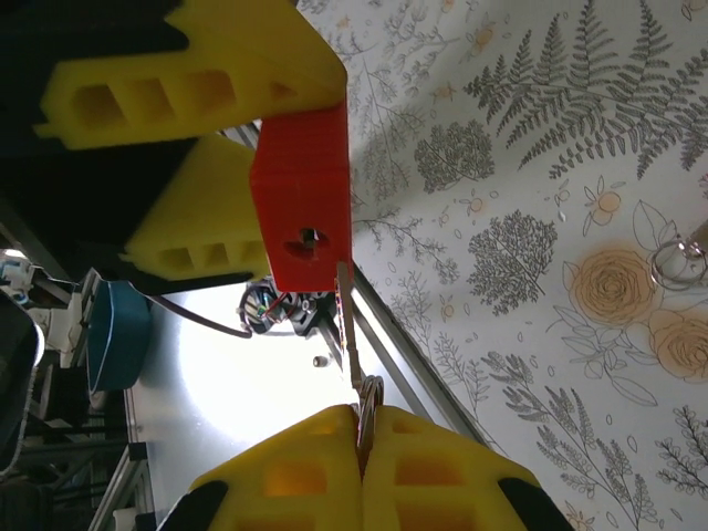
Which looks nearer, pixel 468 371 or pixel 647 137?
pixel 647 137

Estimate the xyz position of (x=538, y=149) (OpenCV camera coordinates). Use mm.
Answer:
(108, -69, 255)

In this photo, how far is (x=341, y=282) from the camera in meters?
0.102

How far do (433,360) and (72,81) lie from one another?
25.2cm

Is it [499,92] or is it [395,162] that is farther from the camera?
[395,162]

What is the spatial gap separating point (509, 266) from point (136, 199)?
204mm

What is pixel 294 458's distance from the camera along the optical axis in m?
0.071

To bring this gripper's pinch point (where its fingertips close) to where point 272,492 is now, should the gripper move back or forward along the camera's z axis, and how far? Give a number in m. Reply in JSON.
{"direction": "back", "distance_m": 0.027}

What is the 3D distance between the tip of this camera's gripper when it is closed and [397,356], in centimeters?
22.6

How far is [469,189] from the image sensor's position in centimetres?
28.9

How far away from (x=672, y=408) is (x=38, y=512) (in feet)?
9.134

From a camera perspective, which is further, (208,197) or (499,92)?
(499,92)

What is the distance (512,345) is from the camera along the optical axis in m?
0.249

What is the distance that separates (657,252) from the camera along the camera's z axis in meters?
0.201

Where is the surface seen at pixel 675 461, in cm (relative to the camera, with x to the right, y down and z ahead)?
(13.7, 8.5, 18.4)

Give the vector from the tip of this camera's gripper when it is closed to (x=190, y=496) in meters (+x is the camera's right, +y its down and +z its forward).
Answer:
(-0.025, -0.003, -0.032)

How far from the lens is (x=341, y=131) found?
9.5 centimetres

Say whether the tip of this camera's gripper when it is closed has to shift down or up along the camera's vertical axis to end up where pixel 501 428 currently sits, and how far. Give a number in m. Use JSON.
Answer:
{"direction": "down", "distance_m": 0.058}

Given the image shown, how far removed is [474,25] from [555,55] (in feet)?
0.257

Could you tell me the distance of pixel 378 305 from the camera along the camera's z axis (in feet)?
1.122

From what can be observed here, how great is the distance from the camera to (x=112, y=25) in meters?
0.080

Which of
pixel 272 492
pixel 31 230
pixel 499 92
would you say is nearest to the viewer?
pixel 272 492

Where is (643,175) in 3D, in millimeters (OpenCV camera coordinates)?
(141, -44, 211)

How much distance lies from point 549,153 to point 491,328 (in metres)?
0.108

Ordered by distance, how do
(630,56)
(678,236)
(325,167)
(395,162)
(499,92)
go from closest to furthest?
1. (325,167)
2. (678,236)
3. (630,56)
4. (499,92)
5. (395,162)

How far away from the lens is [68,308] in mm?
1233

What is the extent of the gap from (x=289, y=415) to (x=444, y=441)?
0.359 meters
